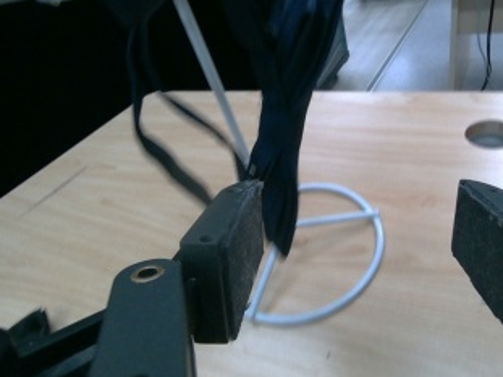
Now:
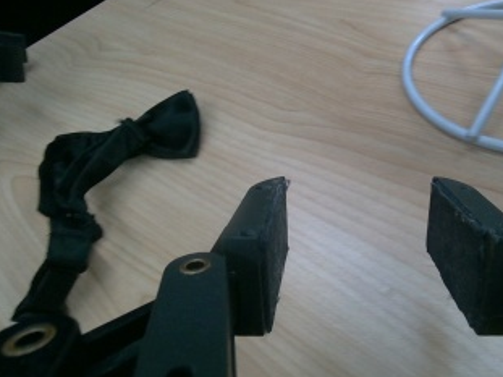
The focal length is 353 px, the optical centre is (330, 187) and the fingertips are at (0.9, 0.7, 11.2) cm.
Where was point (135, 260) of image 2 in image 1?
out of view
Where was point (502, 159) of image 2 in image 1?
[274, 331]
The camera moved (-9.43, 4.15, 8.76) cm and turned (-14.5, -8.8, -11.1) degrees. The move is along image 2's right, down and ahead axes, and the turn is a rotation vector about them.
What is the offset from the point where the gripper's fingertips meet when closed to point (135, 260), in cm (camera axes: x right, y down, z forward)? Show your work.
Match in image 1: out of view, so can't triangulate
Depth by eye ≈ 16.9 cm
Right of the camera = (x − centre x) × depth ÷ focal length = (135 − 330) × 16.9 ÷ 353 = -9.3 cm
Down from the camera = (y − centre y) × depth ÷ focal length = (260 − 187) × 16.9 ÷ 353 = 3.5 cm
From the fingertips = (right, down, depth) − fingertips = (-9.3, 3.5, 16.9) − (0.9, 0.7, 11.2) = (-10.2, 2.8, 5.7) cm
Between the fingers? no
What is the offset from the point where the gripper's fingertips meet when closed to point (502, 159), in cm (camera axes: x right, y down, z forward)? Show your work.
Match in image 1: (274, 331)
Lens distortion: small
With the camera's turn undone = (274, 331) rotated by (14.5, 8.8, 11.1) degrees = (314, 226)
Shift in x = 314 − 502 = -188 px
Pixels from centre = 314 − 330 = -16 px
Depth = (focal length × move right − pixels from centre × move ahead) ÷ shift = (353 × (-9.43) − (-16) × 8.76) ÷ (-188) = (-3328.79 − (-140.16)) ÷ (-188) = -3188.63 ÷ (-188) = 17.0 cm
Right of the camera = (x − centre x) × depth ÷ focal length = (502 − 330) × 17.0 ÷ 353 = 8.3 cm
Down from the camera = (y − centre y) × depth ÷ focal length = (159 − 187) × 17.0 ÷ 353 = -1.3 cm
From the fingertips = (right, down, depth) − fingertips = (8.3, -1.3, 17.0) − (0.9, 0.7, 11.2) = (7.4, -2.0, 5.8) cm
Between the fingers? no
